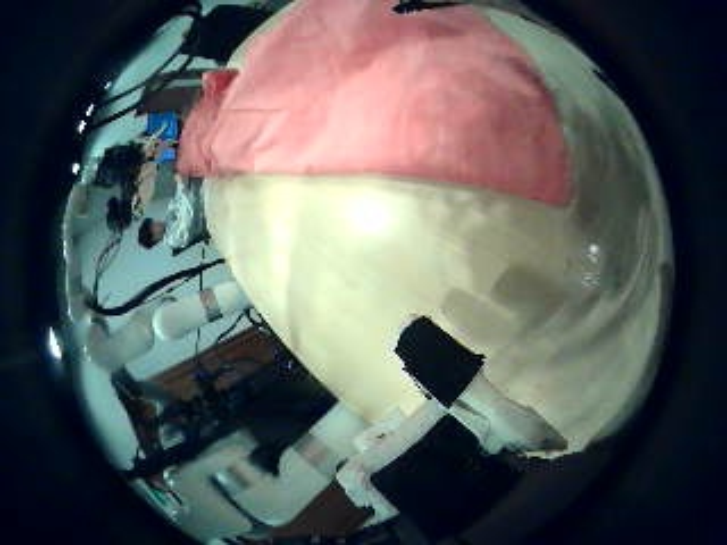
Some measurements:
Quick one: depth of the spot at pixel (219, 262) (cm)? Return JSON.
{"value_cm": 51.1}
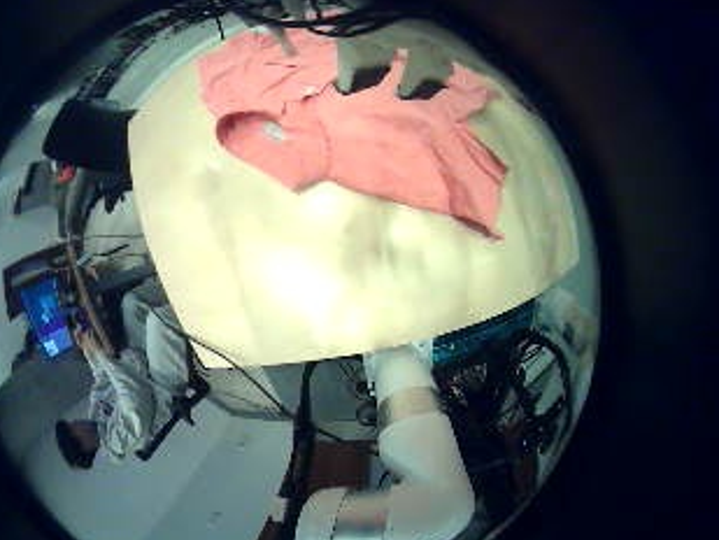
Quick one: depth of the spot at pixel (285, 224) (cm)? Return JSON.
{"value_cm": 22.5}
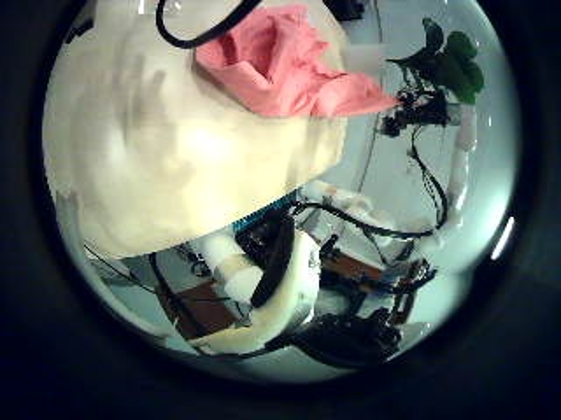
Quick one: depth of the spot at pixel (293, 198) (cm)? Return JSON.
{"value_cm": 57.7}
